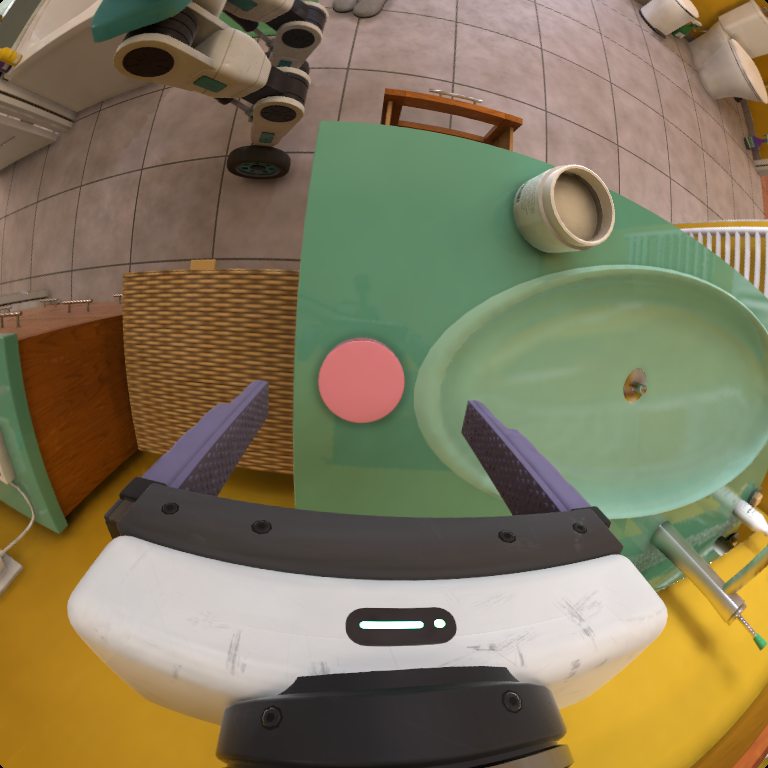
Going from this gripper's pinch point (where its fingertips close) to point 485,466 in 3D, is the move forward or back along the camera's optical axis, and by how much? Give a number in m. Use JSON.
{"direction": "back", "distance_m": 0.039}

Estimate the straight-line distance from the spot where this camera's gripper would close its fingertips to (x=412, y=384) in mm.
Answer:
89

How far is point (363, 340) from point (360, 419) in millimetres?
68

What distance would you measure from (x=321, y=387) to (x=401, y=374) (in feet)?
0.22

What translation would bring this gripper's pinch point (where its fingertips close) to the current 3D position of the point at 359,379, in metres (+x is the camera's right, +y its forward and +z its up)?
(-0.010, 0.061, 0.019)

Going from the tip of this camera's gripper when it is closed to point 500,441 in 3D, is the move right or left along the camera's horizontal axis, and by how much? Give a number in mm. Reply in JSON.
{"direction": "right", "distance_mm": 69}

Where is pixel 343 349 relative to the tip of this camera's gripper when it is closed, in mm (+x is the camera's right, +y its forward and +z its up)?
(-22, 53, 44)

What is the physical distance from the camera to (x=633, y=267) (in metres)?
0.26

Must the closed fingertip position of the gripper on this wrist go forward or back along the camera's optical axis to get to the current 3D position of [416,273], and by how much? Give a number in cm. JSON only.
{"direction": "forward", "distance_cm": 5.2}

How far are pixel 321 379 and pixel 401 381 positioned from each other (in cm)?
6.6

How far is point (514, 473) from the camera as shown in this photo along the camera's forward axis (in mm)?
136

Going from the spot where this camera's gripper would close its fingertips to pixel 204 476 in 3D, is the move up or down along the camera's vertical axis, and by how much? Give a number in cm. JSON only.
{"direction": "down", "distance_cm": 1.9}

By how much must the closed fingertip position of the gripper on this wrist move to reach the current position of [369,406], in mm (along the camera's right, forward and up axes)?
(-2, 68, -3)

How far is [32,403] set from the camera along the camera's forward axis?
0.29 m

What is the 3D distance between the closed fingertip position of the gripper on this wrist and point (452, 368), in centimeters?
14.8

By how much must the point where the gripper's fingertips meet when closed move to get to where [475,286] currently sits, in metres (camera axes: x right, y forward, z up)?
(0.089, 0.058, 0.100)

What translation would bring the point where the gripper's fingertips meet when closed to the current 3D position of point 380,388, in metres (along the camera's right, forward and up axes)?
(0.007, 0.064, 0.012)

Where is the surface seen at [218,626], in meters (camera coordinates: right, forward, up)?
(-0.027, 0.038, -0.040)

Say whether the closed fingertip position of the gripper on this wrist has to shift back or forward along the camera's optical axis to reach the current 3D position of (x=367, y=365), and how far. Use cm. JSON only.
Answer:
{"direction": "forward", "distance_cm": 5.8}

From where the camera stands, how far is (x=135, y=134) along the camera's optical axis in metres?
0.79
